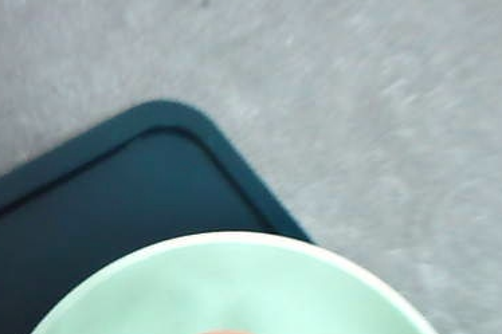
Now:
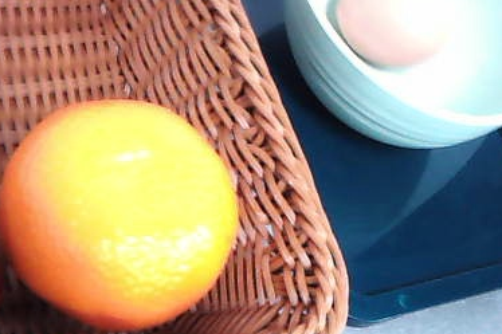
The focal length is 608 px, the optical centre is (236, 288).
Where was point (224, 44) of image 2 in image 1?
out of view
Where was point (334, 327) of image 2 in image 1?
out of view
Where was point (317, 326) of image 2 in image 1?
out of view
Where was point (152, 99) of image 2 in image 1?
out of view
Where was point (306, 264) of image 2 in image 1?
out of view
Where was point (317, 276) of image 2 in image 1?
out of view
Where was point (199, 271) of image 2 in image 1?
out of view
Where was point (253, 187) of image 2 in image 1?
out of view
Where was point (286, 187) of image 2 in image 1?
out of view
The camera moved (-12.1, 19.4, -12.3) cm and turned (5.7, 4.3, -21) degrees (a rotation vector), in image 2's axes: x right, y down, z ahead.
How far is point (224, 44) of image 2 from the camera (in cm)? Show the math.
Same point in image 1: out of view, so can't triangulate
Depth by eye ≈ 23.1 cm
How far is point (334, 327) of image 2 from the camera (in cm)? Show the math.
Same point in image 1: out of view, so can't triangulate
Depth by eye ≈ 19.8 cm
